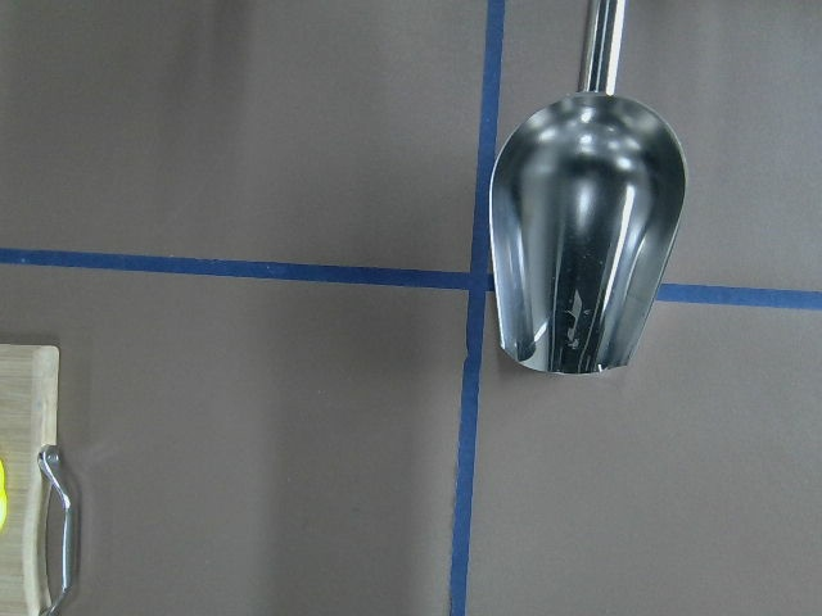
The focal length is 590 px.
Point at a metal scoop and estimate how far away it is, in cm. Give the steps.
Location: (588, 173)
Opposite edges: (491, 186), (683, 186)
Apparent size = 683 - 491 = 192 px
Physical size: about 9.6 cm
Depth = focal length * physical size / apparent size = 590 * 9.6 / 192 = 29.5 cm
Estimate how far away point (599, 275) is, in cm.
31.4
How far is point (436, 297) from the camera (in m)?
0.350
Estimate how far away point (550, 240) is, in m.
0.316
